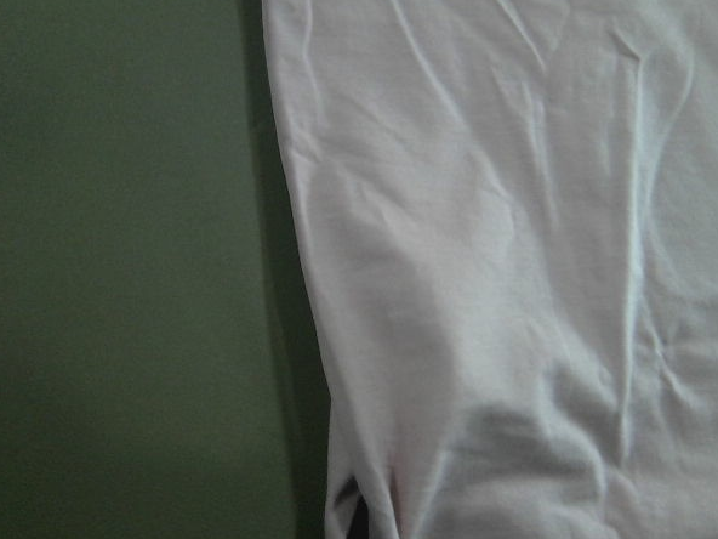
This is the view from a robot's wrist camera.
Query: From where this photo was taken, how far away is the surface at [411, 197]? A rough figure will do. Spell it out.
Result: one hundred eighty-two millimetres
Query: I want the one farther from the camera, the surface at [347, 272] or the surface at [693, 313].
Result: the surface at [693, 313]
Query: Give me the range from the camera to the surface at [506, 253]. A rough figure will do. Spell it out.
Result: one hundred eighty-seven millimetres
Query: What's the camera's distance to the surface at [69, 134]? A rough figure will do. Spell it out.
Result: one hundred sixty-one millimetres
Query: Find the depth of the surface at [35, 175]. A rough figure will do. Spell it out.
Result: one hundred fifty-seven millimetres
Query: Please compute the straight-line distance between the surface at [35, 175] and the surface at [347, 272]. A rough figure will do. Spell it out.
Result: ninety-one millimetres
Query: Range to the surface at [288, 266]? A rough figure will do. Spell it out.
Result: one hundred sixty-nine millimetres
